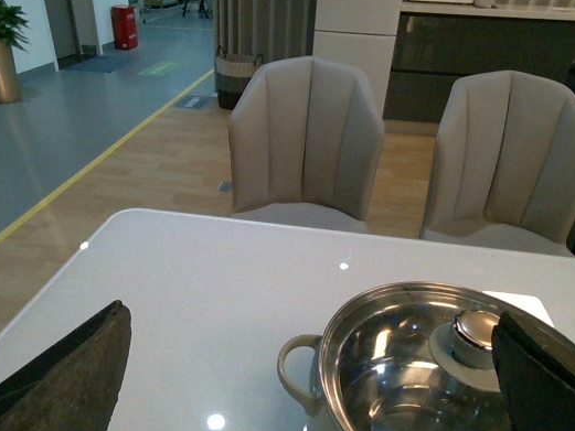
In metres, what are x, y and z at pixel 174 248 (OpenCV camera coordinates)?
(-0.197, 0.058, 0.763)

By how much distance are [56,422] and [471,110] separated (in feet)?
4.630

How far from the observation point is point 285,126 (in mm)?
1447

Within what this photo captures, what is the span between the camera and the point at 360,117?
1.351m

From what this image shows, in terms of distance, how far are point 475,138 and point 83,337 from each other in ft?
4.656

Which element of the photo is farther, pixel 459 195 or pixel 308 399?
pixel 459 195

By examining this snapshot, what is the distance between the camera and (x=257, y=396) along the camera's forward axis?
0.503 meters

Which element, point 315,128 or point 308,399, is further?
point 315,128

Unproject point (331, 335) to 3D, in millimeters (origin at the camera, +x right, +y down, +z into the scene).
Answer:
(40, 108, 396)

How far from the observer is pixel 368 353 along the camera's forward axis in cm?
42.9

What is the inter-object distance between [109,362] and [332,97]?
137.5cm

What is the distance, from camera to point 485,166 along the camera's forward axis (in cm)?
139.2

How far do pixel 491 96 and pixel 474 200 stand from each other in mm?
332

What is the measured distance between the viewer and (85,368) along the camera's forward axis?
7.6cm

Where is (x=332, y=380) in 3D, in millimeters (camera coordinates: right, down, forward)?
(37, 135, 356)

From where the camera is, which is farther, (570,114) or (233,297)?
(570,114)

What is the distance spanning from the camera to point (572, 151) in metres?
1.266

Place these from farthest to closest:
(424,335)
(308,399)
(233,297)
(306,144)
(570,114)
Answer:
(306,144) → (570,114) → (233,297) → (424,335) → (308,399)

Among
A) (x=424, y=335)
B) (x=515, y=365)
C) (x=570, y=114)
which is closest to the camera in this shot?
(x=515, y=365)

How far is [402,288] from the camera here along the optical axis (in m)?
0.458

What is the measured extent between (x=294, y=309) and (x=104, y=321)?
57.2 centimetres

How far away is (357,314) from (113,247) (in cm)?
50.2

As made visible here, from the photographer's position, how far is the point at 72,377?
0.073 metres
